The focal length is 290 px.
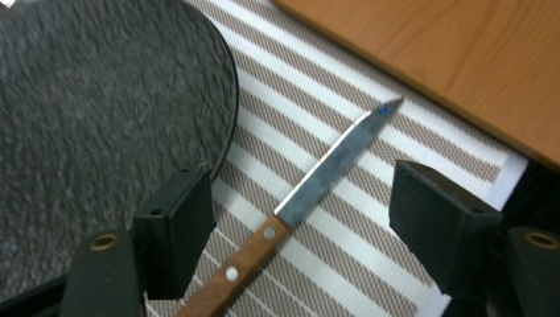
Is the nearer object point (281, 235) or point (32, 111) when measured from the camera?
point (281, 235)

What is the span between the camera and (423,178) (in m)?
0.085

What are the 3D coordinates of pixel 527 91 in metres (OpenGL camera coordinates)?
(0.159, 0.043, -0.182)

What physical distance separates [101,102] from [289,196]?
0.487 feet

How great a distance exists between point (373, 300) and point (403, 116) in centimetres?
11.2

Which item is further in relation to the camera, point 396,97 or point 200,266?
point 396,97

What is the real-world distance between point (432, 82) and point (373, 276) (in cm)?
13.1

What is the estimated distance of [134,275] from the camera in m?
0.055

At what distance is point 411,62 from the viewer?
0.649ft

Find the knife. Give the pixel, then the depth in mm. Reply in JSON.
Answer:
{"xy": [300, 208], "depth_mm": 166}

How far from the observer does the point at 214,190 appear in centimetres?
17.9

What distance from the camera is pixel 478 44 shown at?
0.199 meters

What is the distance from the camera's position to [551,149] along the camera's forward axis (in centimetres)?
16.6

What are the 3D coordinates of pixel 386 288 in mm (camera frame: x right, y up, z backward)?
(56, -69, -151)

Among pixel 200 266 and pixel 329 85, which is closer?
pixel 200 266

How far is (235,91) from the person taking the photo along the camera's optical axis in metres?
0.181

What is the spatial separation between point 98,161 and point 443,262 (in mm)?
192

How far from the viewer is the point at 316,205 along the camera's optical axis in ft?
0.558
